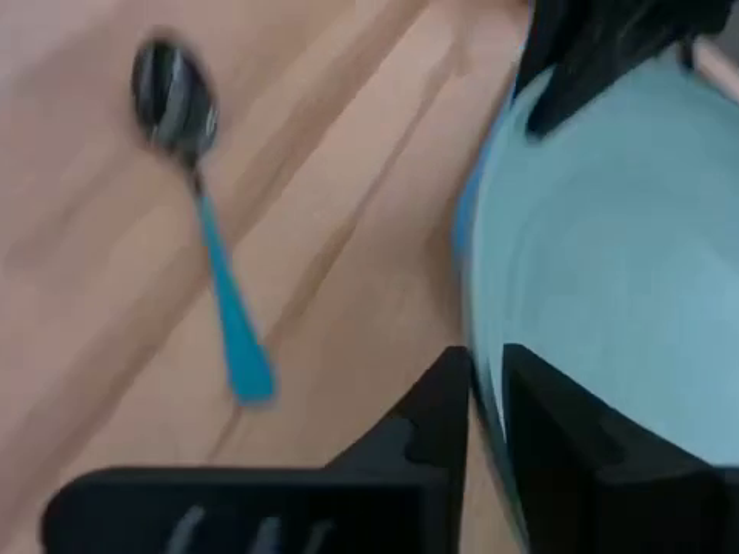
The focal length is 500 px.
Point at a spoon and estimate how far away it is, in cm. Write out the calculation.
Location: (171, 91)
Opposite edges: (151, 40), (273, 389)
Size in pixels = sqrt((273 - 151)^2 + (389 - 40)^2) = 370 px
Physical size: about 18.8 cm
Depth = focal length * physical size / size in pixels = 500 * 18.8 / 370 = 25.4 cm
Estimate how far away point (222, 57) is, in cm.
29.4
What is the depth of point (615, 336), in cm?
16.7
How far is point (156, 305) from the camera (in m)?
0.223
